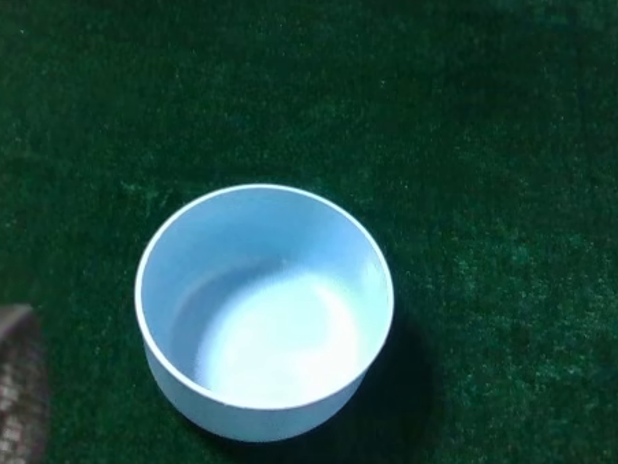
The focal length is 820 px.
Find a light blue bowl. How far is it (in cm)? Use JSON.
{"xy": [265, 308], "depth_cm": 42.2}
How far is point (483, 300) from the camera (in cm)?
44.6
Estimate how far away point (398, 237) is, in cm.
46.7
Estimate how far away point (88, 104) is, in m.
0.501
